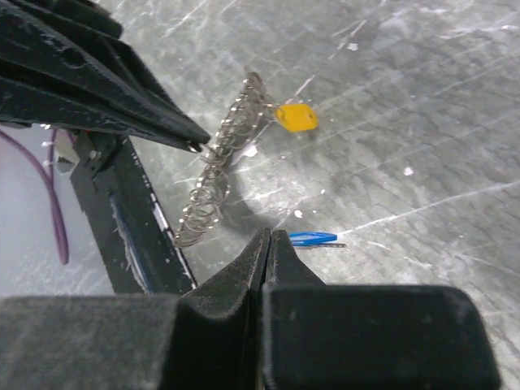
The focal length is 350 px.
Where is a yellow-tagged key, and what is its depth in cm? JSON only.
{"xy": [296, 115], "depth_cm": 28.5}
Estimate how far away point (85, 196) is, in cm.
46.7
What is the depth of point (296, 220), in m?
0.296
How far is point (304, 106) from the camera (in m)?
0.287
